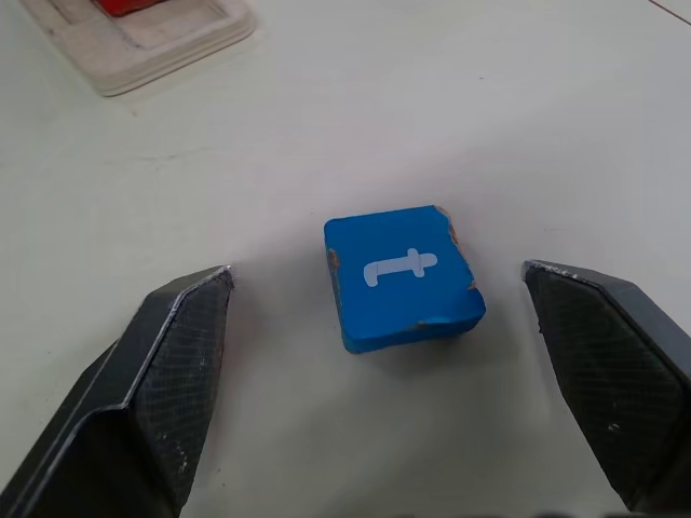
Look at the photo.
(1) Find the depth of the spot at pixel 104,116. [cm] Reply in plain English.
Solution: The estimated depth of the spot at pixel 104,116 from the camera is 13.0 cm.
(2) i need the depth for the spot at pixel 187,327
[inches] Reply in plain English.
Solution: From where the picture was taken, the spot at pixel 187,327 is about 2.9 in away.
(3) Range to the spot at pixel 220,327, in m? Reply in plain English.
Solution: Looking through the camera, the spot at pixel 220,327 is about 0.093 m away.
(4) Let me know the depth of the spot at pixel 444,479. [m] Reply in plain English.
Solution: The spot at pixel 444,479 has a depth from the camera of 0.083 m.
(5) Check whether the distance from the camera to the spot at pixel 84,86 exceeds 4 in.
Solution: Yes
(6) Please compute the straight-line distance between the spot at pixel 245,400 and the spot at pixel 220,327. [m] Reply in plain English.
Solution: Measured in 3D, the distance from the spot at pixel 245,400 to the spot at pixel 220,327 is 0.017 m.
